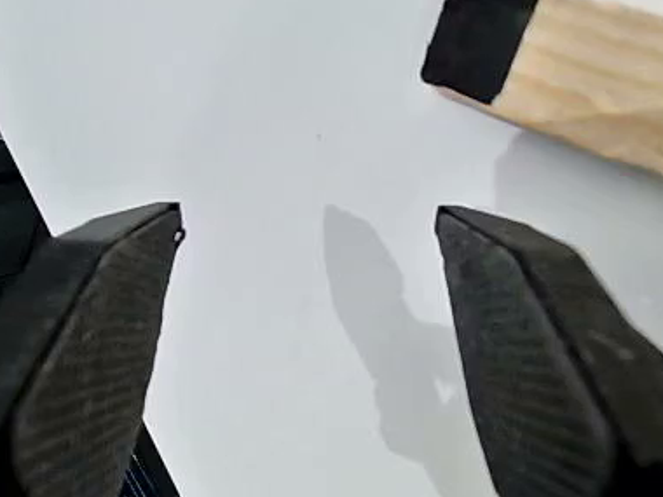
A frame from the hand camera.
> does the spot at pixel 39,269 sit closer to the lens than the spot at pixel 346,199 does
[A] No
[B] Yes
B
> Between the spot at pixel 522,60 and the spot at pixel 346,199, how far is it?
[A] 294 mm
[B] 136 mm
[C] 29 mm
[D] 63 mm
D
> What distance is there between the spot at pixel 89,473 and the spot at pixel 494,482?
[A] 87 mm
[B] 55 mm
B
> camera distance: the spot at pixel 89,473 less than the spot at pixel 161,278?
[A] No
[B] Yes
B
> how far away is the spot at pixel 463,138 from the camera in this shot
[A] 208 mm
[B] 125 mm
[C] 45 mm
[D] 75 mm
B
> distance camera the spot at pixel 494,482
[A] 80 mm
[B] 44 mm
A
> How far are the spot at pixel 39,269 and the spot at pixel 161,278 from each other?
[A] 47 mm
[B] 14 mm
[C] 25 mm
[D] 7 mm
C
